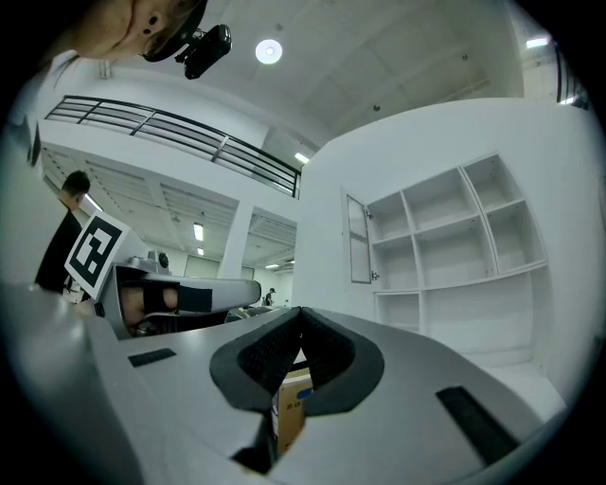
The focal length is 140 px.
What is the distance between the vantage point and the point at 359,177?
56.75 inches

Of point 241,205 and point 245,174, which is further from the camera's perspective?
point 245,174

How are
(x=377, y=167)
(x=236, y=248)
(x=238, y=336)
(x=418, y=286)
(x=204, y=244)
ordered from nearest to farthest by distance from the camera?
1. (x=238, y=336)
2. (x=418, y=286)
3. (x=377, y=167)
4. (x=236, y=248)
5. (x=204, y=244)

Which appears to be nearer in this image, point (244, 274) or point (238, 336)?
point (238, 336)

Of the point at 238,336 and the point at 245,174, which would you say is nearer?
the point at 238,336

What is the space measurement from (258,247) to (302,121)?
3508 mm

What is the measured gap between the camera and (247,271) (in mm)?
6103

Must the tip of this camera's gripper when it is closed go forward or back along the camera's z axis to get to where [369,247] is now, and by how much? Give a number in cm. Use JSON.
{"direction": "forward", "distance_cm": 77.6}

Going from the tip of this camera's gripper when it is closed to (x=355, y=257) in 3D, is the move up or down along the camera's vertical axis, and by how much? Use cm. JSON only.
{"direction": "down", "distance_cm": 4.5}

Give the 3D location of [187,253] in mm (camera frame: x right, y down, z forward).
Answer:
(-4856, 585, 4990)

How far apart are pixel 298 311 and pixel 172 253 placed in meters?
6.970

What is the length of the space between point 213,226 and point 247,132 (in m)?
2.168

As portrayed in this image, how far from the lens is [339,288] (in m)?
1.304

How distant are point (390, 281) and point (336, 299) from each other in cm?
55.2

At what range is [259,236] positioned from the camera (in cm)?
323.8

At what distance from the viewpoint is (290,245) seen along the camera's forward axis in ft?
11.977

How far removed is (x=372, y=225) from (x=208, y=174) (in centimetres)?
199.7

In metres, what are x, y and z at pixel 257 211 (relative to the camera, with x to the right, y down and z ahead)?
(-0.681, -0.406, 2.020)

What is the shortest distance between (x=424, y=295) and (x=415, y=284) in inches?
6.47

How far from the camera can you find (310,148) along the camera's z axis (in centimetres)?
306.6

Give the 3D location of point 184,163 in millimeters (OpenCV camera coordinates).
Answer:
(-1550, -987, 1406)

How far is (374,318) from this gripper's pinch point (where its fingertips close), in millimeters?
895

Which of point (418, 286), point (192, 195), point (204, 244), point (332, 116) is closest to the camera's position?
point (418, 286)

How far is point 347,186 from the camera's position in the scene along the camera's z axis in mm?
1549

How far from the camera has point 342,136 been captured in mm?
1938

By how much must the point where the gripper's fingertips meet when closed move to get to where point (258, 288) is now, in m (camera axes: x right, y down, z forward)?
(-0.031, -0.012, 0.007)

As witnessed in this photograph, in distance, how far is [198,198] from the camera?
6.577ft
